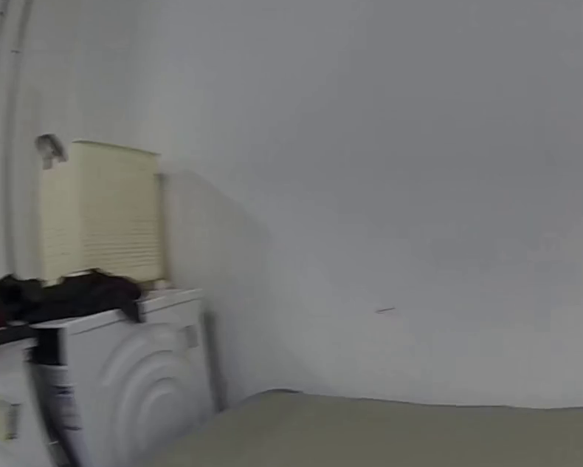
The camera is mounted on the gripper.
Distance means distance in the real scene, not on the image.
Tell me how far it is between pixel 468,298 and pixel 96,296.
Around 102.0 cm

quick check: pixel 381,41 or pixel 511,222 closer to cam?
Pixel 511,222

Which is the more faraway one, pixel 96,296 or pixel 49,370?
Pixel 96,296

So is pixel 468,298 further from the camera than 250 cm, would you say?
No

